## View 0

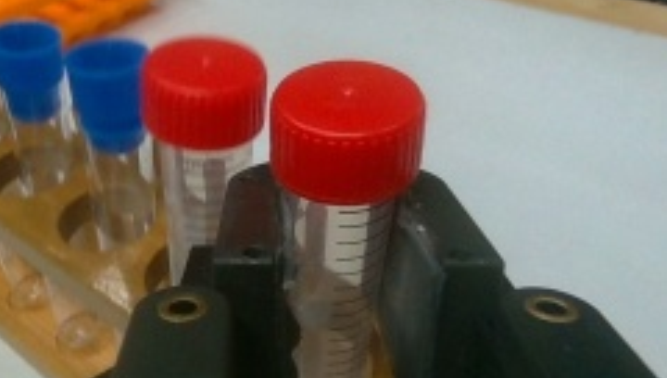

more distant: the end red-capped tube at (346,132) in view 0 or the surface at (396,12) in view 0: surface at (396,12) in view 0
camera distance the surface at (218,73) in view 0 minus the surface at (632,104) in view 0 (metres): -0.25
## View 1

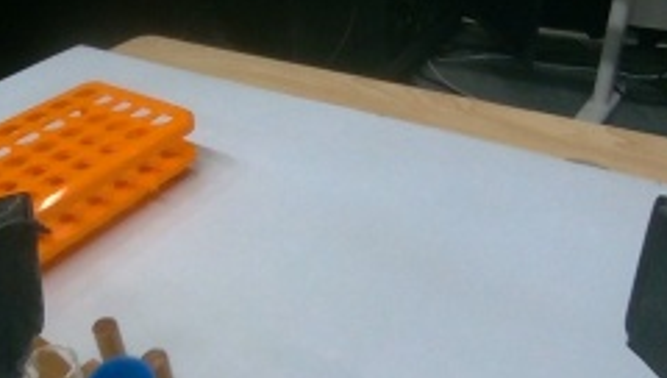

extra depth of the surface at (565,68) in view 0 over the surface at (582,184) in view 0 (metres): 0.08
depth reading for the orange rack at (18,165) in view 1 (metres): 0.38
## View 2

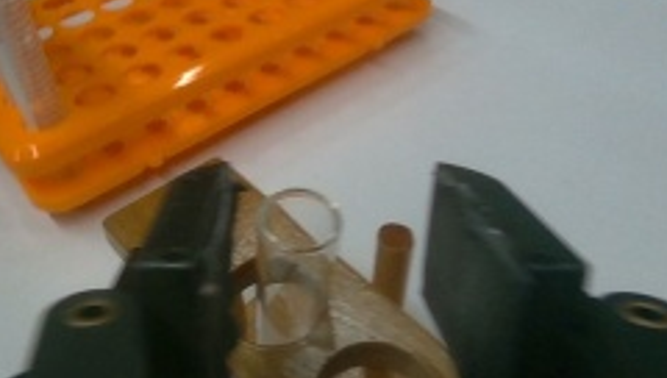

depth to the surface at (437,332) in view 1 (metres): 0.31
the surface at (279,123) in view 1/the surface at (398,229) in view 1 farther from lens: surface at (279,123) in view 1
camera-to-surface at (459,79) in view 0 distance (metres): 0.35
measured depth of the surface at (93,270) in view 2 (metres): 0.24
